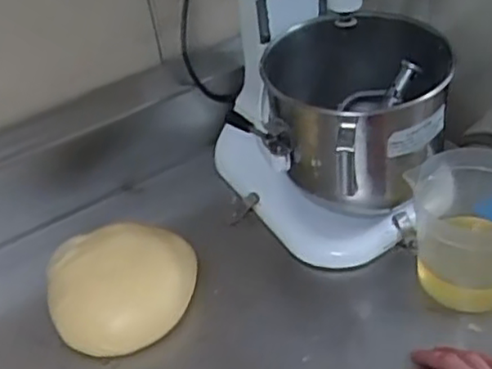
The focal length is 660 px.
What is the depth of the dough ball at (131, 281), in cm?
81.8
